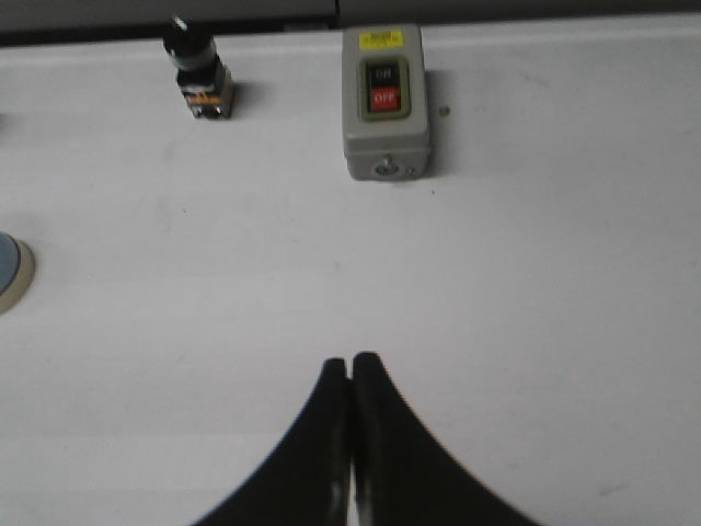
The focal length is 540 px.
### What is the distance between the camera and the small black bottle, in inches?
Approximately 15.8 inches.

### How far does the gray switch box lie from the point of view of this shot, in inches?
Approximately 14.1 inches.

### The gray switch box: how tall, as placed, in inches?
Approximately 2.1 inches.

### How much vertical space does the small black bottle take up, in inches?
Approximately 2.9 inches.

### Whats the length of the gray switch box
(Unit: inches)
Approximately 4.5 inches.

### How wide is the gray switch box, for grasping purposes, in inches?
Approximately 2.2 inches.

